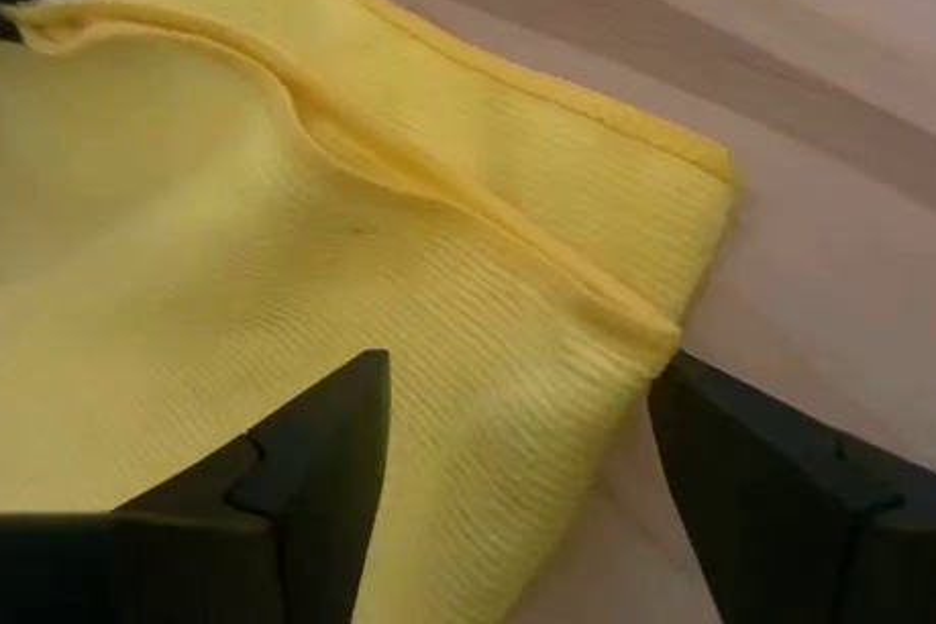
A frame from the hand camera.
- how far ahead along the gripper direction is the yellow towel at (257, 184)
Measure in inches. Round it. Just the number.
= 2
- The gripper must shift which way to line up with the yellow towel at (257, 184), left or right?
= left
